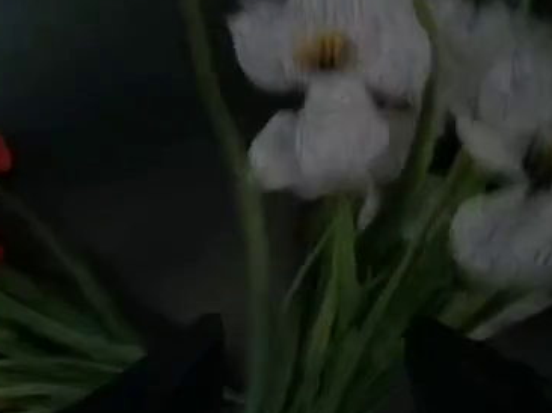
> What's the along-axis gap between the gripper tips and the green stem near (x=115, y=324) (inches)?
The approach depth from the fingertips to the green stem near (x=115, y=324) is about 2.8 in.
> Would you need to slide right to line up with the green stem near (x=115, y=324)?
no
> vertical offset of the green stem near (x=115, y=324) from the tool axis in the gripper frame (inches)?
The up/down move of the end effector in its own frame that lines it up with the green stem near (x=115, y=324) is 1.5 in down.
